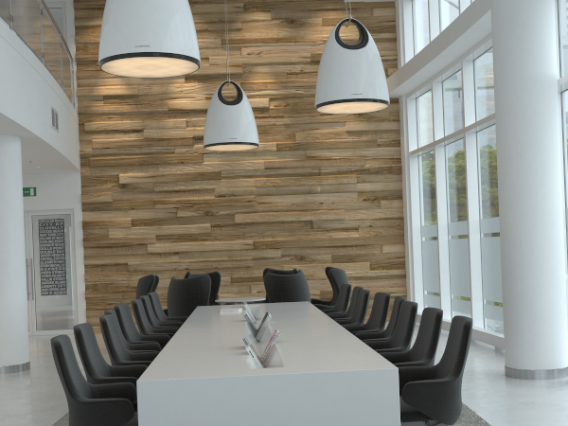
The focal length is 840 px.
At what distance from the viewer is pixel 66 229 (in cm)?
1616

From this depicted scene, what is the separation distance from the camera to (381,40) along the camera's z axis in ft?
53.3

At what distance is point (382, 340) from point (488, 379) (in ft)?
6.49

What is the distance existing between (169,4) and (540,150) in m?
4.09

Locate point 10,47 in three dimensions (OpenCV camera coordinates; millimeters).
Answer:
(-3214, -1940, 10023)

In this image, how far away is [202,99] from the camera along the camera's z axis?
16.2 meters

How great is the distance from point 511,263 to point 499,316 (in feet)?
11.1

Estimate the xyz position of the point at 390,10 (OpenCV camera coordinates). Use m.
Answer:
(2.05, -3.87, 16.27)

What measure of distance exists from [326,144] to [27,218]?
588 centimetres

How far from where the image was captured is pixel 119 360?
258 inches

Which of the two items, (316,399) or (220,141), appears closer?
(316,399)

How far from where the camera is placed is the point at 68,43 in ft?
53.2

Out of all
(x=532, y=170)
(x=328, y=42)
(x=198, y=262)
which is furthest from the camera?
(x=198, y=262)

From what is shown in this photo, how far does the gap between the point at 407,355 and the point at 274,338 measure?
1.03 meters

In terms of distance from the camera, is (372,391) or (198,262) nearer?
(372,391)

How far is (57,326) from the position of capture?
52.8ft

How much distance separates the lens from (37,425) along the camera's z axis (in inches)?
288

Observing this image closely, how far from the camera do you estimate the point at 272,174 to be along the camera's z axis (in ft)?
52.9

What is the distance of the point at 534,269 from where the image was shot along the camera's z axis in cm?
865

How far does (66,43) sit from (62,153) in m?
3.76

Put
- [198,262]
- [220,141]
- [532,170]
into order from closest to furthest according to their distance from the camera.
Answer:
1. [532,170]
2. [220,141]
3. [198,262]

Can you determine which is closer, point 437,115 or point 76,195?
point 437,115

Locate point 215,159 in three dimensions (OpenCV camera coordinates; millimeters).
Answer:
(-1311, -1018, 16134)
